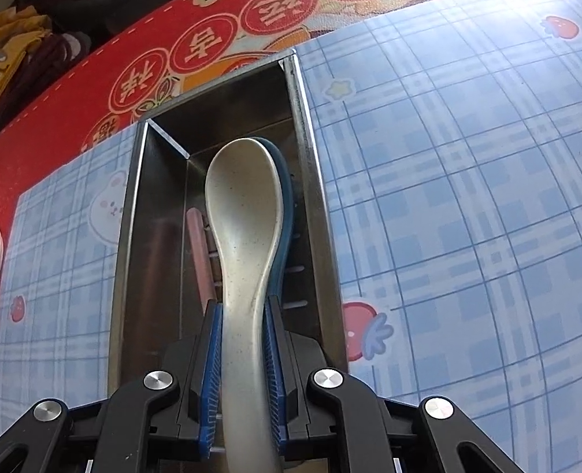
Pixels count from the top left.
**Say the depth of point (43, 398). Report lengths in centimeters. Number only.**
18.7

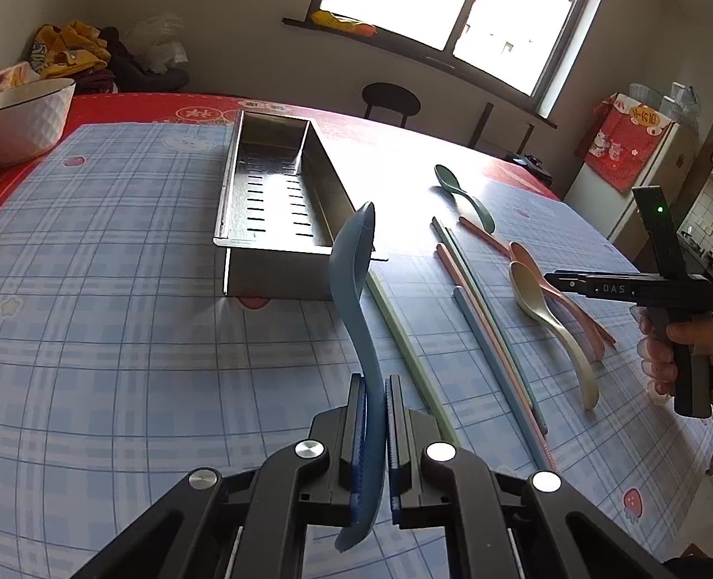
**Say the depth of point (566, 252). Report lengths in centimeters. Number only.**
44.2

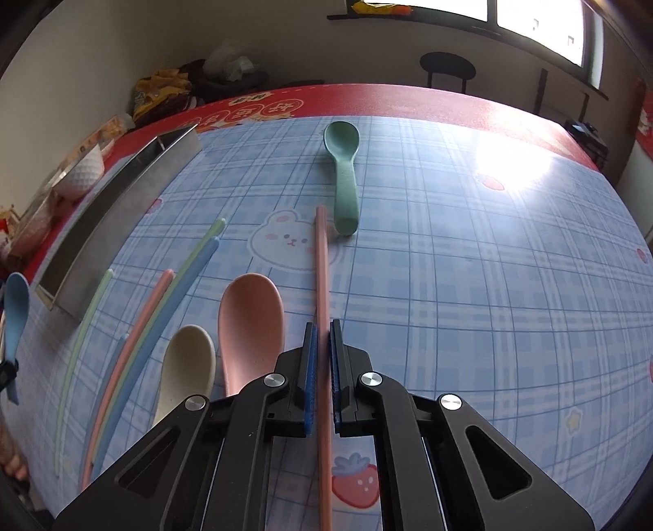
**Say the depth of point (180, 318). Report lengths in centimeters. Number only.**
14.6

